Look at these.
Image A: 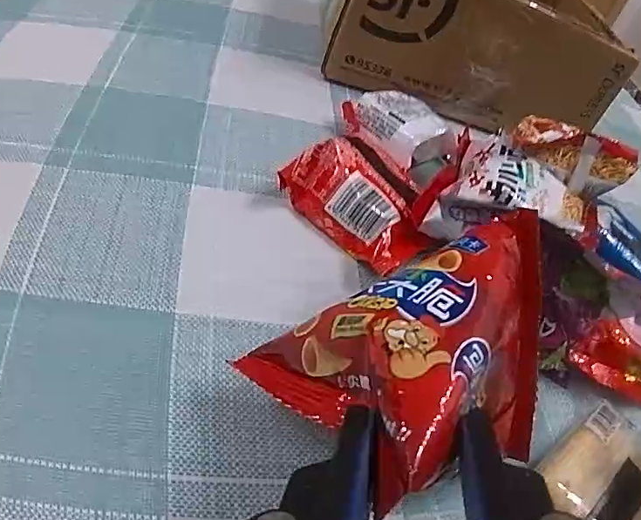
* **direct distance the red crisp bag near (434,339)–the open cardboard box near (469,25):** 31.5 cm.
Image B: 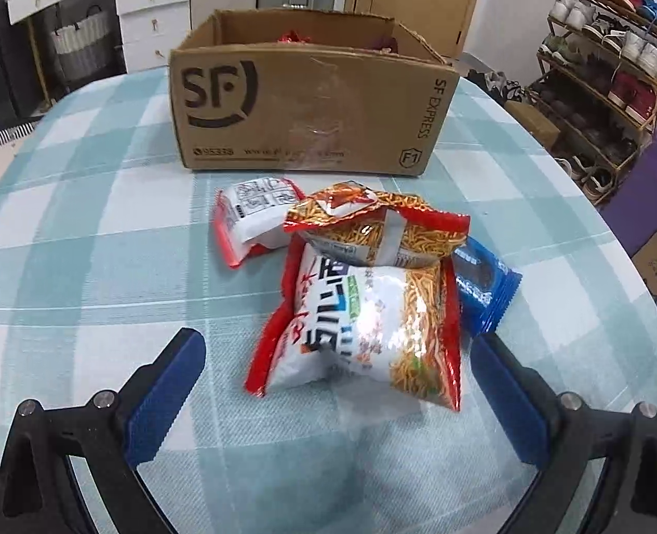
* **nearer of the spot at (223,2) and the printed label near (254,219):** The printed label near (254,219).
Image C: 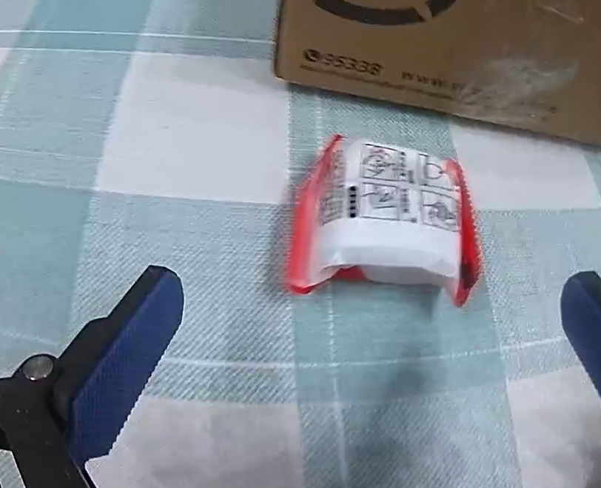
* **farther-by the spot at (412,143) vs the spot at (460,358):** 4.4 cm.
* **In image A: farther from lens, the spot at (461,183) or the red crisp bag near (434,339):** The spot at (461,183).
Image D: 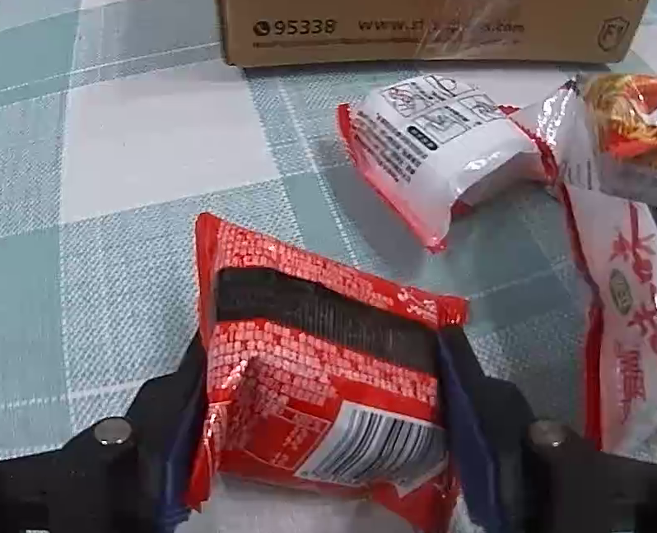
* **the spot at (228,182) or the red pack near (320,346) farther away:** The spot at (228,182).
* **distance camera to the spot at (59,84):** 21.9 cm.
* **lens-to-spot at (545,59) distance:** 24.7 cm.
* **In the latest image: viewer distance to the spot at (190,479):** 8.4 cm.
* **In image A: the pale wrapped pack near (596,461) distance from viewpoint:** 20.3 cm.
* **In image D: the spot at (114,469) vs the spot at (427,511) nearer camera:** The spot at (114,469).
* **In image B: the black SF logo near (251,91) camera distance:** 22.1 cm.
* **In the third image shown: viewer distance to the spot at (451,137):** 22.5 cm.
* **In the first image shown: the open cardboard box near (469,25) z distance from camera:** 36.3 cm.
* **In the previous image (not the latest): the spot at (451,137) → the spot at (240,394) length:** 16.4 cm.
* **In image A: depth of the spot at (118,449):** 17.8 cm.
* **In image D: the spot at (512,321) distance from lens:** 16.8 cm.
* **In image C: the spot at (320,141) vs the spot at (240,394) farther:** The spot at (320,141).
